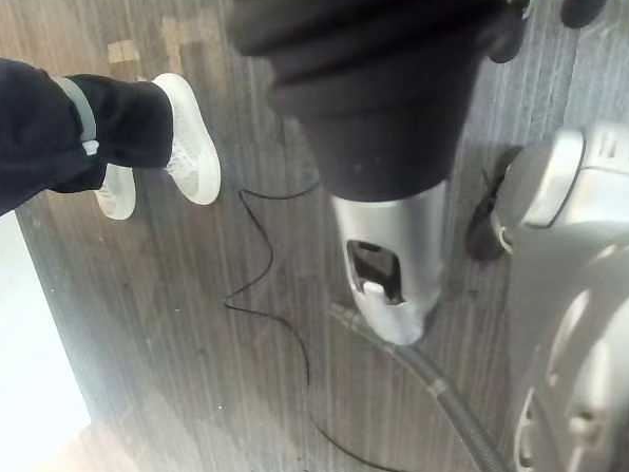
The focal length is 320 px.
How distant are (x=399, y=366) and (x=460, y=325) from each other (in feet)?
0.568

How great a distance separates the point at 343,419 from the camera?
79.3 cm

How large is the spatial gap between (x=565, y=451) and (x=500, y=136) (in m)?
0.511

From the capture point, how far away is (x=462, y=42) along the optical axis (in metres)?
0.129

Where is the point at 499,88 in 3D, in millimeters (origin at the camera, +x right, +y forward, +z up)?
(290, 517, 230)

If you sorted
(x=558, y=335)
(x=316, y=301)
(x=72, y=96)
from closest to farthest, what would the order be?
(x=558, y=335) < (x=72, y=96) < (x=316, y=301)

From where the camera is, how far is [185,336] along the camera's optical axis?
0.898 m

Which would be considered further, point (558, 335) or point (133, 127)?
point (133, 127)

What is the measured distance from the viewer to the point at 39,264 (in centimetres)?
101.2

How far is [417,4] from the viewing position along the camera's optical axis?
118mm

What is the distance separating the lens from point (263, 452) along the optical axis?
2.933ft

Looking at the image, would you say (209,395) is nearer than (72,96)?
No

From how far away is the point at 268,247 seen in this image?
74.7 centimetres

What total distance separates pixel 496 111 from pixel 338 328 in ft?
1.732

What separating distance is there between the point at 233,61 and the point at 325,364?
71.3cm

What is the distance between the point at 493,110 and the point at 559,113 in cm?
9.2

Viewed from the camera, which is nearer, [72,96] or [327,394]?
[72,96]

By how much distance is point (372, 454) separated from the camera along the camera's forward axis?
2.577ft

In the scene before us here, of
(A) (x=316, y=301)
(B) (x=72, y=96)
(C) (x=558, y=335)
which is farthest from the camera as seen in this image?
(A) (x=316, y=301)

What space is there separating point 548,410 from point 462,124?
145 mm

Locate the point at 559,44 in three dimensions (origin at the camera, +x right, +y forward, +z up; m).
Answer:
(0.358, 0.481, 0.278)

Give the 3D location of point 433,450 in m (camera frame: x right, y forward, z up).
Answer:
(0.283, 0.736, -0.511)

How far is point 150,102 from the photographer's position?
59.2 cm
